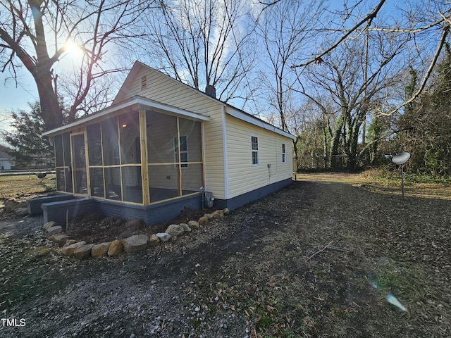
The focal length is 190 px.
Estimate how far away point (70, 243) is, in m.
3.816
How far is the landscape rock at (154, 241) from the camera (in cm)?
384.1
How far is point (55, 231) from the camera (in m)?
4.445
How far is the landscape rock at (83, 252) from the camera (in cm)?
347.1
